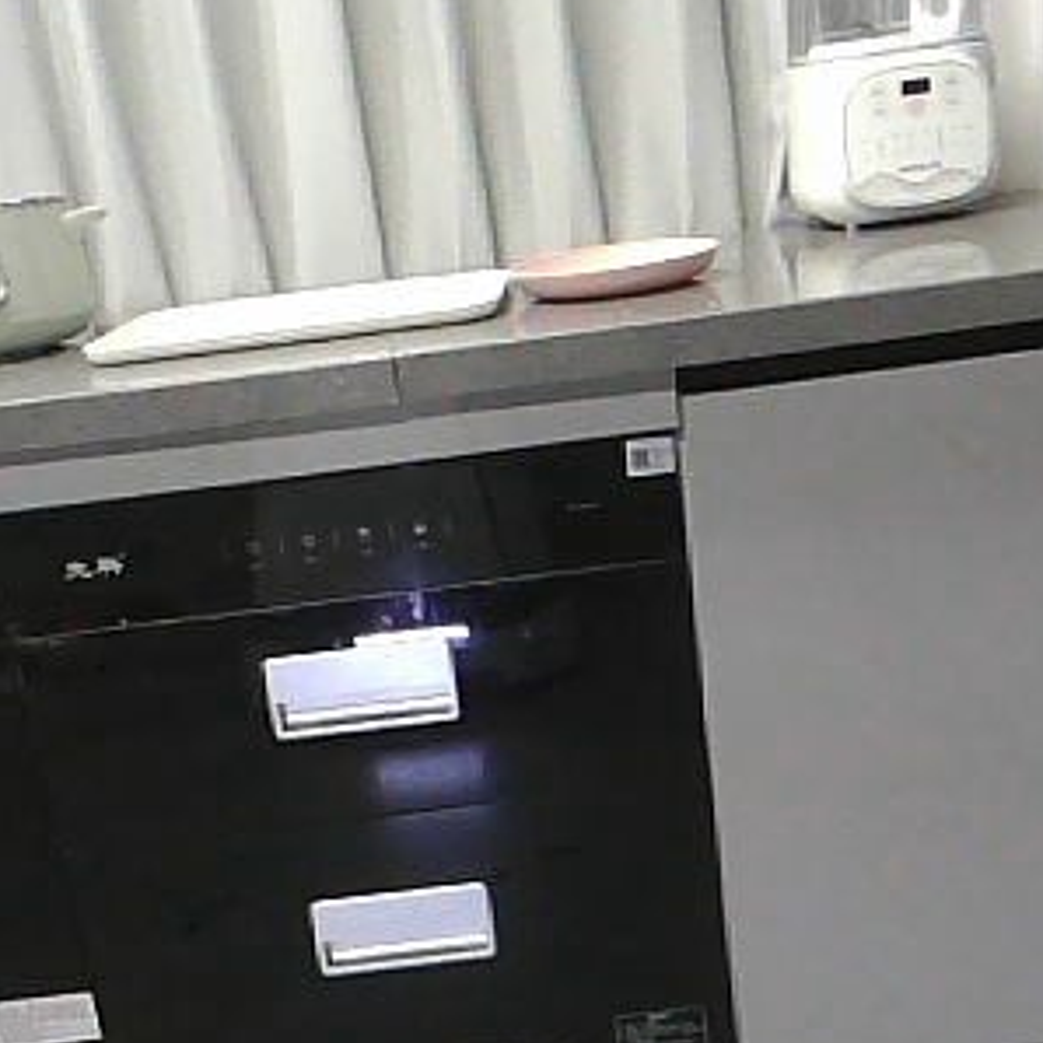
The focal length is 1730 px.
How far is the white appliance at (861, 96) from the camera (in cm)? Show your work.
Physical size ≈ 20.6 cm
Edge pixels: (789, 96), (992, 96)
Apparent size = 992 - 789 = 203 px
Distance from the camera = focal length · physical size / apparent size = 1730 · 20.6 / 203 = 175.6 cm
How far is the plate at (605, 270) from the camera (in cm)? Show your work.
Physical size ≈ 19.0 cm
Edge pixels: (512, 281), (707, 259)
Apparent size = √((707 - 512)² + (281 - 259)²) = 196 px
Distance from the camera = focal length · physical size / apparent size = 1730 · 19.0 / 196 = 167.7 cm
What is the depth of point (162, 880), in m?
1.583
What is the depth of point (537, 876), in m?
1.589
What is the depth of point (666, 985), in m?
1.637
